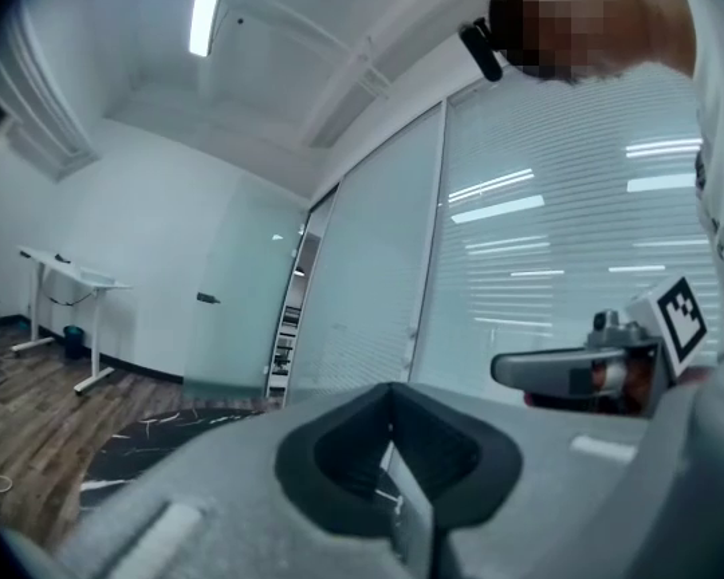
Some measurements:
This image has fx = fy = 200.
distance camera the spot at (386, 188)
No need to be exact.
Roughly 40 inches from the viewpoint.
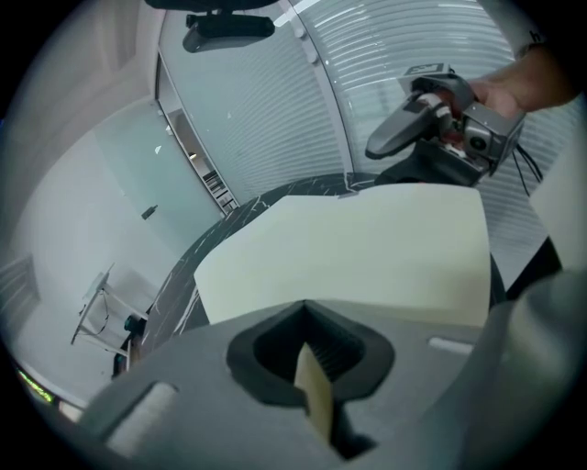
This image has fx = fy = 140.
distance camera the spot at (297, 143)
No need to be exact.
Roughly 20 inches from the viewpoint.
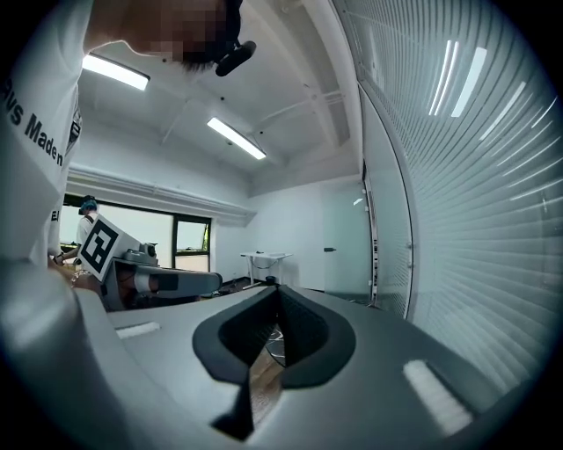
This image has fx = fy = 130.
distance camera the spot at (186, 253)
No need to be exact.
Roughly 107 inches from the viewpoint.
